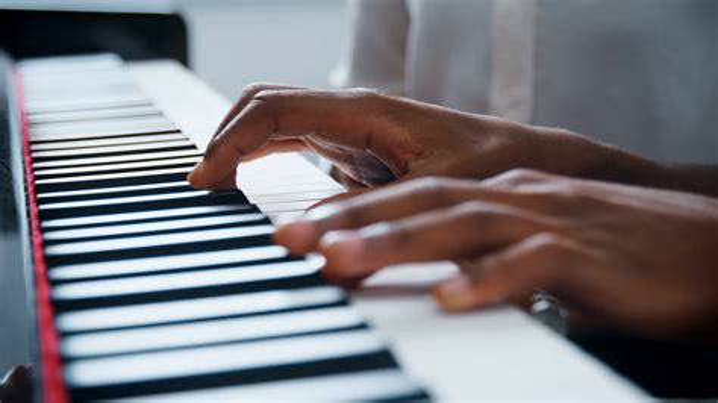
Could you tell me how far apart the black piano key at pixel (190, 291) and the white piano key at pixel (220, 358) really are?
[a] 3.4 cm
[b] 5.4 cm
[b]
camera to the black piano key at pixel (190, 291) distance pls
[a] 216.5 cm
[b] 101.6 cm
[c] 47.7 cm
[c]
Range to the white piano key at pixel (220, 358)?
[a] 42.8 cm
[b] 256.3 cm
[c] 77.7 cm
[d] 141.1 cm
[a]
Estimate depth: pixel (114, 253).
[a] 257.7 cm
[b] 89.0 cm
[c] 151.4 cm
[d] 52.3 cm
[d]
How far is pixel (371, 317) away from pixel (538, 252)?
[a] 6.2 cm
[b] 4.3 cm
[a]
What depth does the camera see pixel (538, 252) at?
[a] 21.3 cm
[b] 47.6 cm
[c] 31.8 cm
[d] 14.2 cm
[b]
